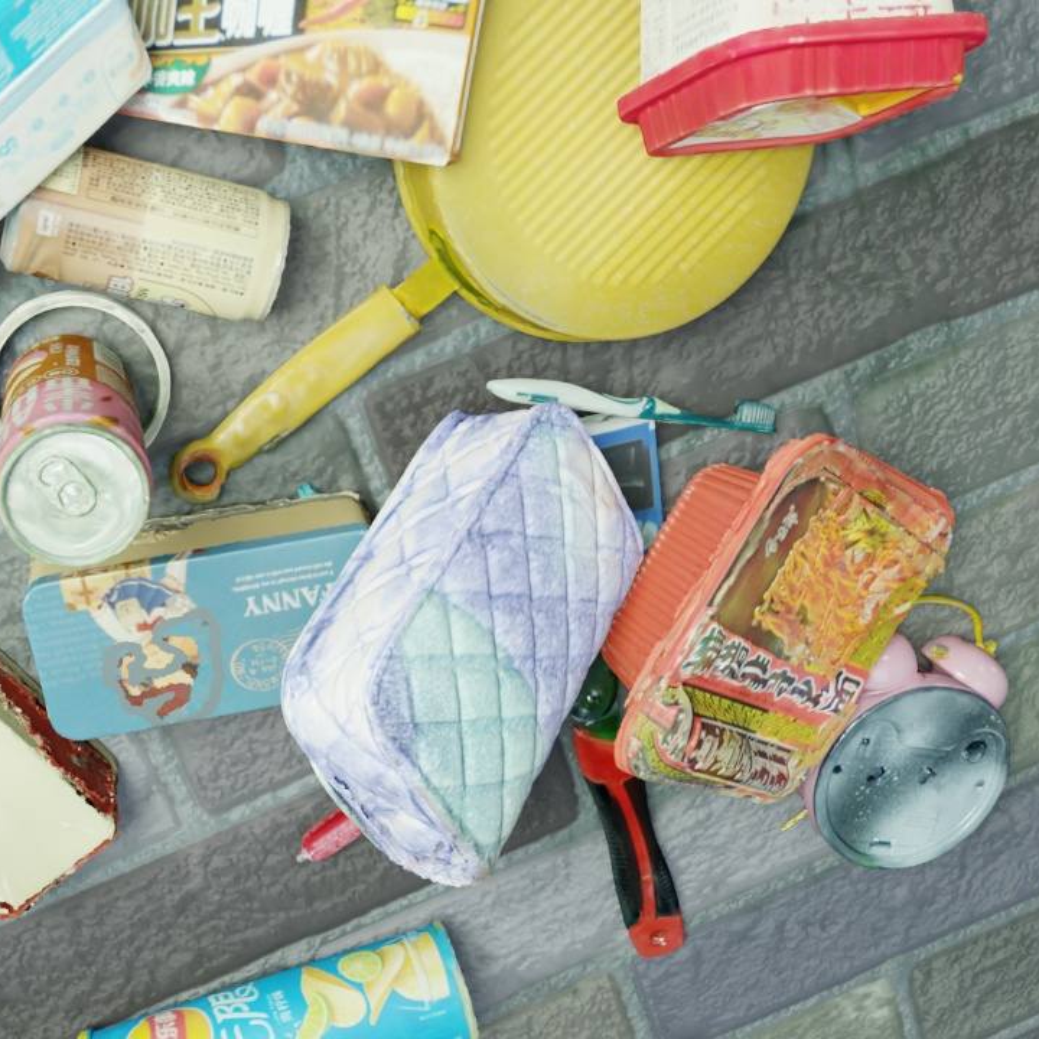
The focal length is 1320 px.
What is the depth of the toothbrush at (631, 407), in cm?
64.2
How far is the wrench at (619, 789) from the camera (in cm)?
73.7
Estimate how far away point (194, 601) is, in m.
0.60
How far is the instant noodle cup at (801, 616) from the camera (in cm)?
66.8
